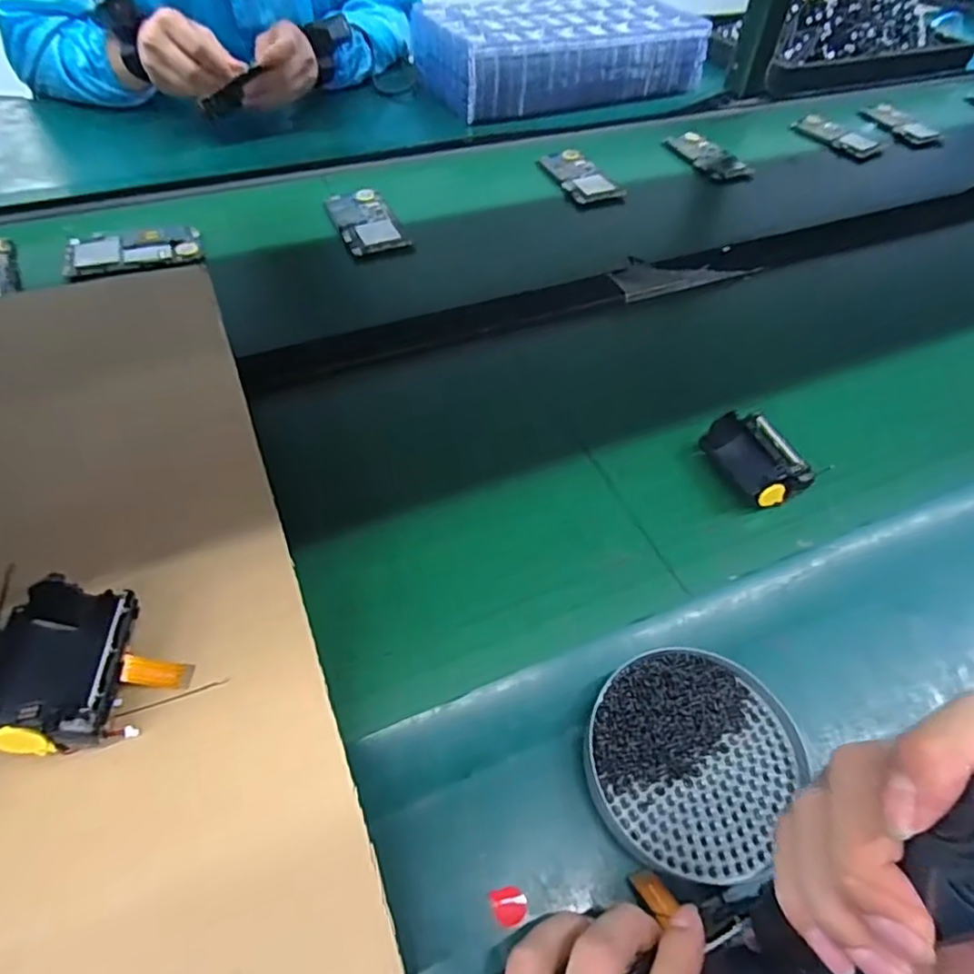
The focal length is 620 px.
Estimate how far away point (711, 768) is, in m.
0.325
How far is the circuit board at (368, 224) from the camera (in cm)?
67.0
